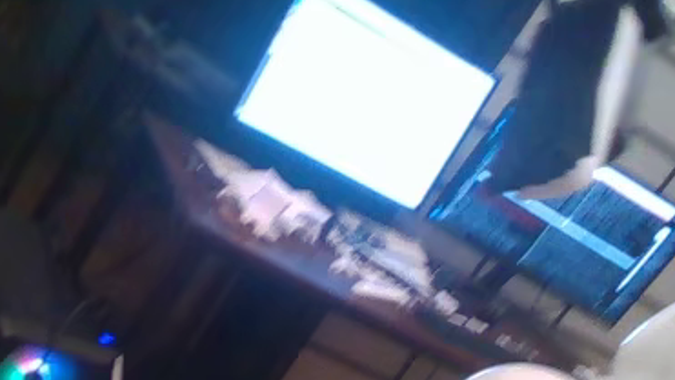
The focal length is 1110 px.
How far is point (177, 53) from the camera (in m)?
2.738
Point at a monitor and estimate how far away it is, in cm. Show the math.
Pixel: (353, 91)
Opposite edges: (319, 163), (405, 24)
Size in the image = sqrt((405 - 319)^2 + (163 - 24)^2) = 163 px
Real size ≈ 30.2 cm
Distance from the camera = focal length * real size / size in the image = 1110 * 30.2 / 163 = 205.7 cm
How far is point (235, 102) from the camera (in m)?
2.141
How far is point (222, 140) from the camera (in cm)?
230.0
